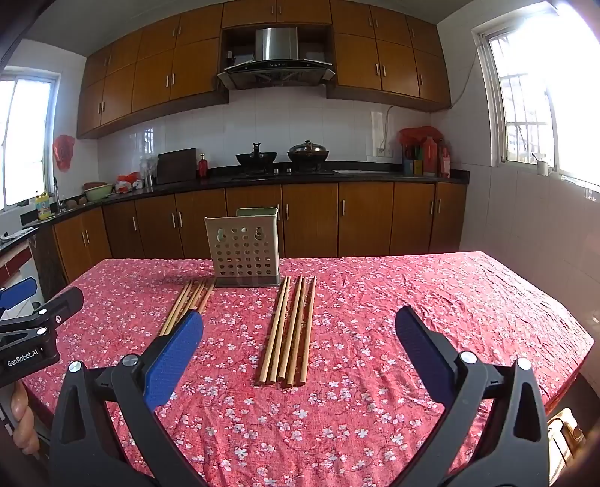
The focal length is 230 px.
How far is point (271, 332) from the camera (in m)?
0.309
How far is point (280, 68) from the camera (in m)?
1.316
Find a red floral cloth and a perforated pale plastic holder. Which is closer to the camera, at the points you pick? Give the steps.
Red floral cloth: at (363, 413), depth ≈ 18.4 cm
Perforated pale plastic holder: at (244, 251), depth ≈ 41.6 cm
Compare the depths: 18.4 < 41.6
Closer to the camera: red floral cloth
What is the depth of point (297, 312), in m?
0.362
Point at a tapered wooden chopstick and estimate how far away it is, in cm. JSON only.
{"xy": [313, 290], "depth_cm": 41.7}
